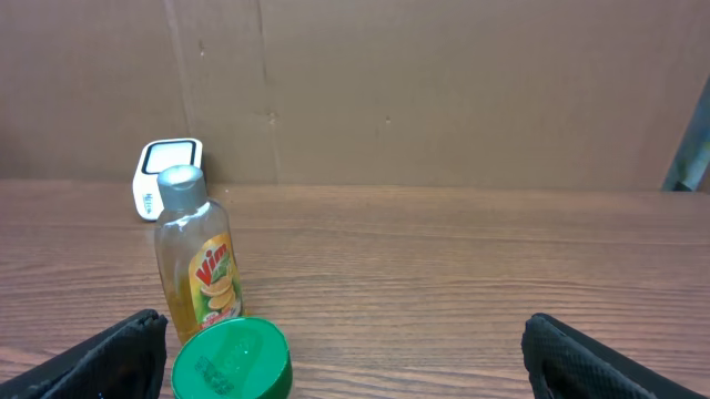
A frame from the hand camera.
### how much to move the arm left or right and up or down so it lines up with the green ribbed lid located at (233, 361)
6.9 centimeters left / 10.1 centimeters down

### Distance from the jaw tips to the bottle located at (193, 238) along the approach axis?
15.3 centimeters

### Which way is the silver cap located at (181, 178), left or right of the gripper jaws?
left

### how far in front of the tool tip is the silver cap located at (181, 178), along the approach
16.2 centimeters

### lateral delta fingertips to the bottle located at (193, 238)
11.6 centimeters left

### How far should I advance the hand so its fingertips are level with the green ribbed lid located at (233, 361)?
7.6 centimeters

